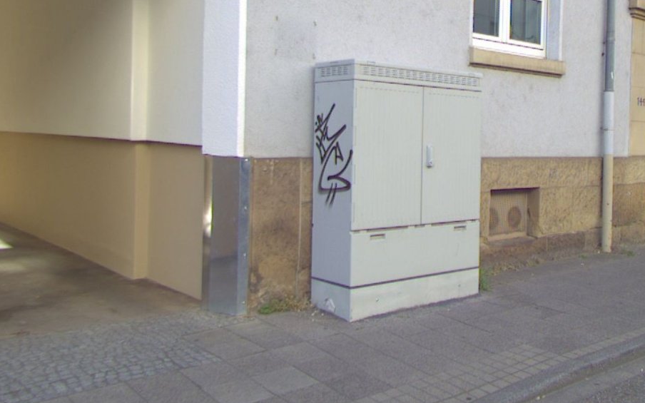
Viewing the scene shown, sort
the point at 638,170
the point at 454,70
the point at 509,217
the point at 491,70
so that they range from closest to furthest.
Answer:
the point at 454,70 → the point at 491,70 → the point at 509,217 → the point at 638,170

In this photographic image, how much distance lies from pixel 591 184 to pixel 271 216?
422 centimetres

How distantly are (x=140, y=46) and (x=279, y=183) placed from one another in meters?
2.01

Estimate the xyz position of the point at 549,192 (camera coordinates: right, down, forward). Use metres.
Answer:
(2.43, -0.09, 7.37)

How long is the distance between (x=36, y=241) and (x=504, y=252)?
204 inches

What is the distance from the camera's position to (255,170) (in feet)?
17.3

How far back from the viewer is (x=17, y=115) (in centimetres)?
929

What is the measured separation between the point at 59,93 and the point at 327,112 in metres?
3.87

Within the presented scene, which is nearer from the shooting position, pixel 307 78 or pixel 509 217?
pixel 307 78

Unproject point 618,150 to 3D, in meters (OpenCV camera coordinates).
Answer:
(3.59, -0.59, 8.21)

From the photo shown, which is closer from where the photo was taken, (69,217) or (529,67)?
(529,67)

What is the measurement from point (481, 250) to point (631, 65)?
3.37 meters

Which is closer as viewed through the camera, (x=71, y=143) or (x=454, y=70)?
(x=454, y=70)

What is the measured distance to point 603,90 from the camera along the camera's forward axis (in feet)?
25.8

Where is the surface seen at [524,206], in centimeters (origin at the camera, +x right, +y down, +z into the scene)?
(217, 6, 741)

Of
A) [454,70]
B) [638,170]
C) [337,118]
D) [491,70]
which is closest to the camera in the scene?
[337,118]

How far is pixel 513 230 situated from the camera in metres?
7.27

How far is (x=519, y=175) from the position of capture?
7.05 metres

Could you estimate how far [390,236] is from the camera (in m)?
5.35

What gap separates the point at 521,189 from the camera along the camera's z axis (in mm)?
7357

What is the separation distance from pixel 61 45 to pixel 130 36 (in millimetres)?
1941

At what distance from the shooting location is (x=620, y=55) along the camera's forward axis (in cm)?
808

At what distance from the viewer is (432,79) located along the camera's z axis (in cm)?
550
